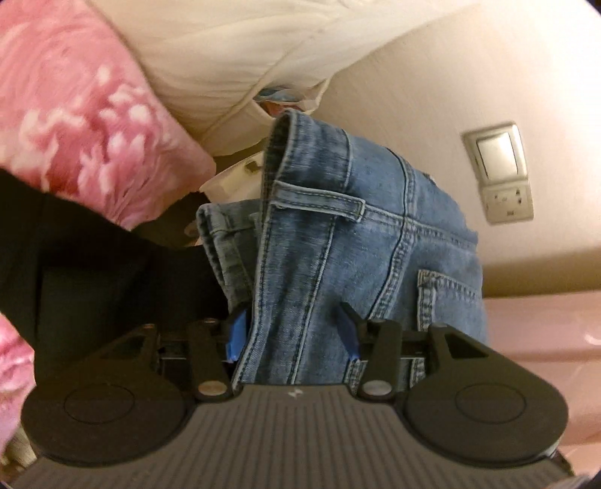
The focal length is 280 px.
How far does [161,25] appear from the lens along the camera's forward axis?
0.507ft

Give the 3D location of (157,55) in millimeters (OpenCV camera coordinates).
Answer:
(-121, -159, 179)

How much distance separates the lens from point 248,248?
0.535 feet

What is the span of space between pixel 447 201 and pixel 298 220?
145mm

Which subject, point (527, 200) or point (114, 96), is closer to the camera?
point (114, 96)

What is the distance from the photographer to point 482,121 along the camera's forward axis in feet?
0.977

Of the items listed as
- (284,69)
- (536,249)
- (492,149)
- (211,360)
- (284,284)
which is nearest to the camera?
(211,360)

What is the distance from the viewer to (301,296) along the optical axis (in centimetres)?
14.8

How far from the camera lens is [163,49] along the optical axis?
0.175 meters

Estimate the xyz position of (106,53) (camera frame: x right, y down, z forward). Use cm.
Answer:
(-15.8, -15.5, 15.0)

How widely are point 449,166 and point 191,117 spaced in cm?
36.9

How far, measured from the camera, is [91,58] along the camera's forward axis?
140mm

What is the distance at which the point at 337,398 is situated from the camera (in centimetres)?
5.6

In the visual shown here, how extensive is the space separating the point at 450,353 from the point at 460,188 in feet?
1.327

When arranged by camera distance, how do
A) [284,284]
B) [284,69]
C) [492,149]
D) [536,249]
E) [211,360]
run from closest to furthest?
[211,360] < [284,284] < [284,69] < [492,149] < [536,249]

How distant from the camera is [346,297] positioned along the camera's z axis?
0.157m

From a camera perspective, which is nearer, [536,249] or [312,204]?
[312,204]

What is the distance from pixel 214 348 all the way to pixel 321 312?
0.269 feet

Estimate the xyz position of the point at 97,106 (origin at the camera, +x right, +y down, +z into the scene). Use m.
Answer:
(-0.150, -0.100, 0.150)

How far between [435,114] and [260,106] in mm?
243

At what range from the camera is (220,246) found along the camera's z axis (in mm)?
163

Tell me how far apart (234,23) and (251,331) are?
0.214 meters

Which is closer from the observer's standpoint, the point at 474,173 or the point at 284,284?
the point at 284,284
